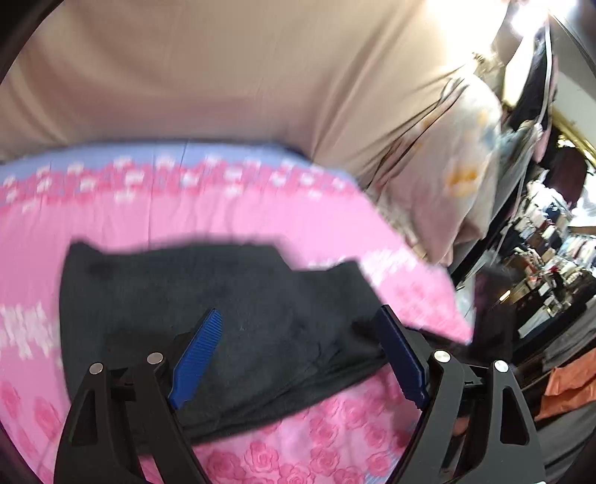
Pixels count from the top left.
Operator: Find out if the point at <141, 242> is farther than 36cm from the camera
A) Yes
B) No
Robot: B) No
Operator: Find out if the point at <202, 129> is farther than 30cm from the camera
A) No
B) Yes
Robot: B) Yes
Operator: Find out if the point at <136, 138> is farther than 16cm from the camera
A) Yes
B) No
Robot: A) Yes
